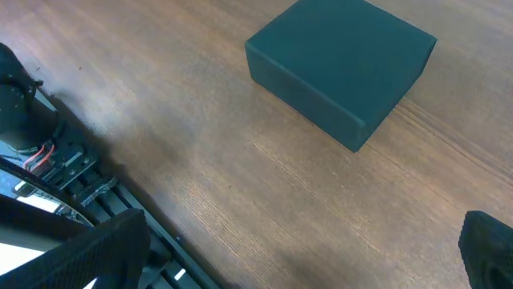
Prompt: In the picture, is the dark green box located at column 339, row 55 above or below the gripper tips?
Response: The dark green box located at column 339, row 55 appears above the gripper tips in the picture.

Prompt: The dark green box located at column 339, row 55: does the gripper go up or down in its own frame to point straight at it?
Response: The gripper should go down.

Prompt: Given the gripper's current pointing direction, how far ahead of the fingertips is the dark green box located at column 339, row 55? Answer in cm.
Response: 35.6 cm along the approach axis.

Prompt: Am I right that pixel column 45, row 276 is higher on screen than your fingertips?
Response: No.

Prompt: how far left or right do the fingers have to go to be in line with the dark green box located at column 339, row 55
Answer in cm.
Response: Should be 4.5 cm to the right.

